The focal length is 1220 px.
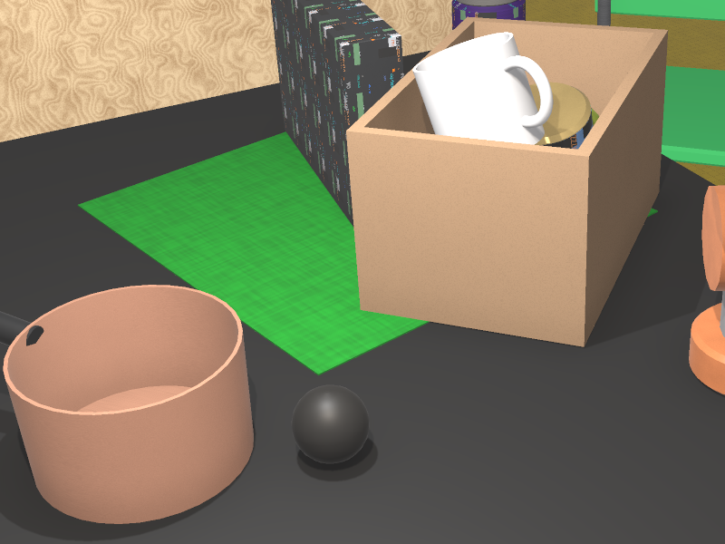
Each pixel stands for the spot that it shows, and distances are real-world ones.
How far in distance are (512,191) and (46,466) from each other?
40.5 centimetres

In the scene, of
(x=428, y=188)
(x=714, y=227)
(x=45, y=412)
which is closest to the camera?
(x=45, y=412)

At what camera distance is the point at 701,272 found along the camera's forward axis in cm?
109.2

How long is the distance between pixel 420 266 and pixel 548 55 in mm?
303

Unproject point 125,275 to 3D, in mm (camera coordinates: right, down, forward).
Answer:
(-226, 3, 1161)

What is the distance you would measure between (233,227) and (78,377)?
0.318 metres

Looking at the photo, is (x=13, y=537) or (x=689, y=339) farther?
(x=689, y=339)

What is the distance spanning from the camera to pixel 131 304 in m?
0.950

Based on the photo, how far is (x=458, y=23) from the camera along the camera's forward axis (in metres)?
1.418

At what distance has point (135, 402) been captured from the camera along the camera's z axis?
3.176 feet

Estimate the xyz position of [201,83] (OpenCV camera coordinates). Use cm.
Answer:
(-21.0, -24.6, 159.5)

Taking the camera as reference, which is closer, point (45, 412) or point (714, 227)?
point (45, 412)

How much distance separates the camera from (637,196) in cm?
112.5

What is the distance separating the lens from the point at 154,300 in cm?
94.8

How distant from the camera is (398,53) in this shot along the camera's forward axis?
1131mm

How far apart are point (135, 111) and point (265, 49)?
18.9cm

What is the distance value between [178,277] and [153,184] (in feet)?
0.715

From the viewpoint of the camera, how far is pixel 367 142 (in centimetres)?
98.7

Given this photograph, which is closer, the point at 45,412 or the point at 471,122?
the point at 45,412

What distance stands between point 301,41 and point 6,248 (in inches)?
14.44

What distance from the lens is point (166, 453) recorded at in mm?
825

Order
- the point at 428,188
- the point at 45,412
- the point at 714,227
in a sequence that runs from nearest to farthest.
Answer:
the point at 45,412 → the point at 714,227 → the point at 428,188

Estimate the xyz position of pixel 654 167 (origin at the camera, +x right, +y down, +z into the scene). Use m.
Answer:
(0.285, -0.102, 1.189)
